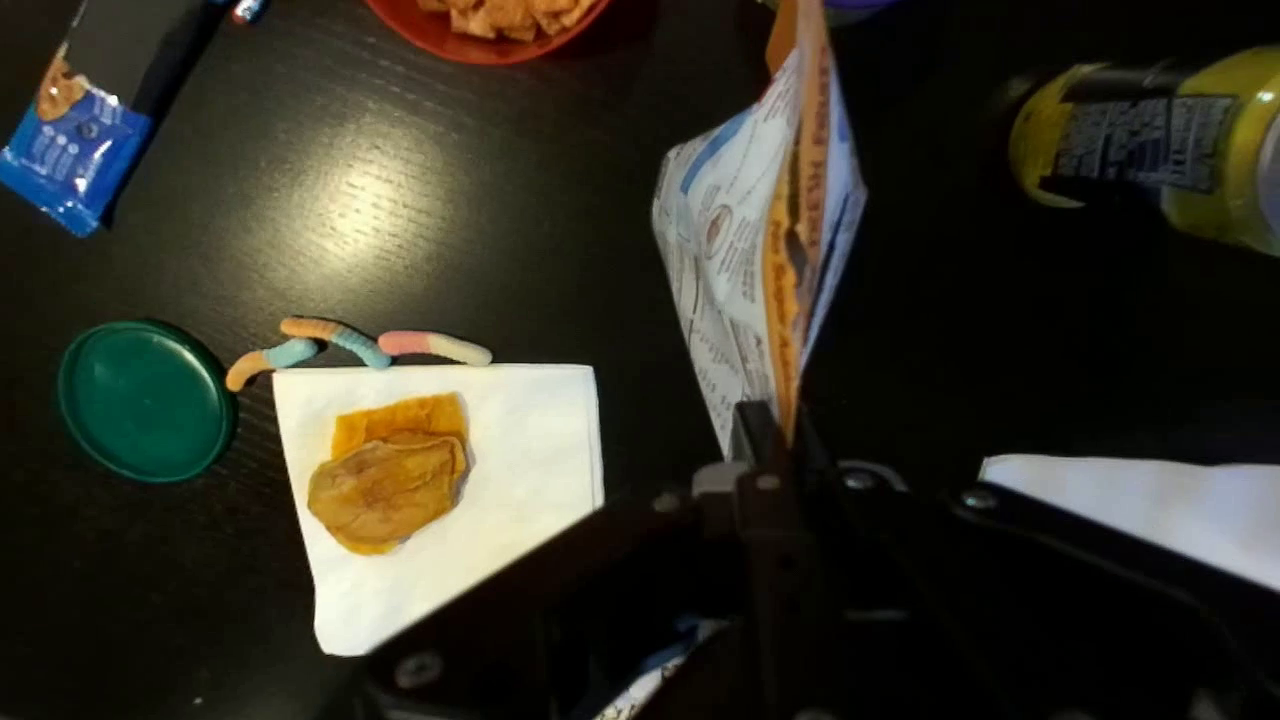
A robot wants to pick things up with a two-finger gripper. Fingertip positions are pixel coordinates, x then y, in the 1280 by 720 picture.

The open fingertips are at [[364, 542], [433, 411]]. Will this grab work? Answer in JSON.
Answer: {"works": false, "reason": "slips"}

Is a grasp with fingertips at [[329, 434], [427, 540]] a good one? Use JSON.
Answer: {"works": true}

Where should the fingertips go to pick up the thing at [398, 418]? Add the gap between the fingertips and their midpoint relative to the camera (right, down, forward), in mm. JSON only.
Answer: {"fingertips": [[331, 425], [453, 532]], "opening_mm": 84, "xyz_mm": [-131, 60, 383]}

